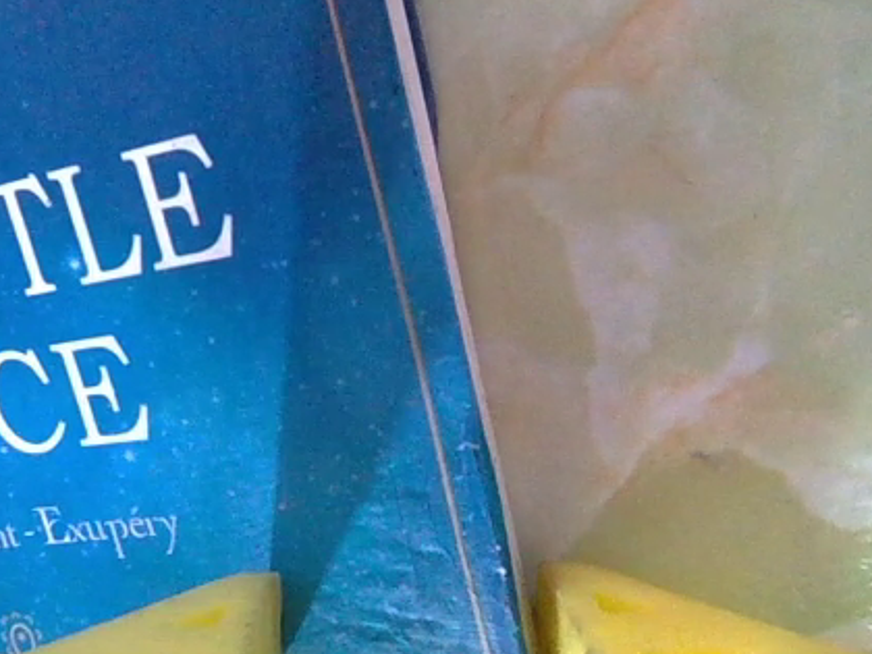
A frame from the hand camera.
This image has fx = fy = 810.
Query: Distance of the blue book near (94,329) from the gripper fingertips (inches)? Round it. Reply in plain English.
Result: The distance separating the blue book near (94,329) from the fingertips is 2 inches.
